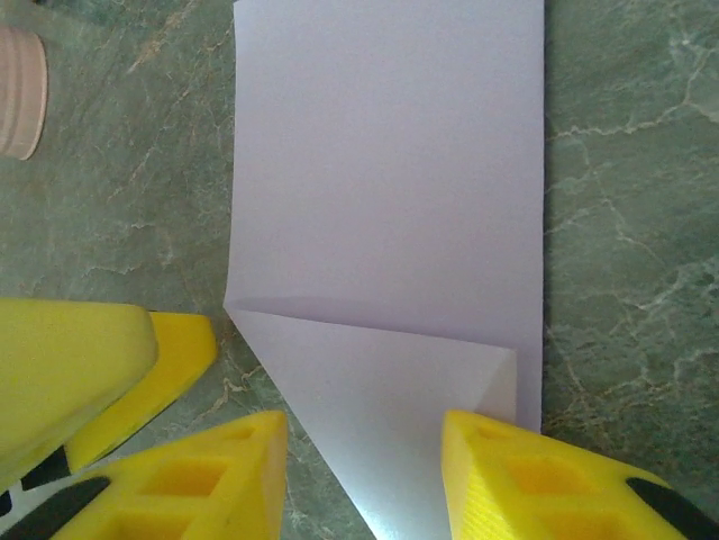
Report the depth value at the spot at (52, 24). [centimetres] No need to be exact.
29 cm
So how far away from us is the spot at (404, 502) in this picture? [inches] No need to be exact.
5 in
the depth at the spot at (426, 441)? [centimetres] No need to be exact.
11 cm
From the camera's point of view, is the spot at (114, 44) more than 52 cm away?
No
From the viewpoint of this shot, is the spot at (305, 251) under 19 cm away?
Yes
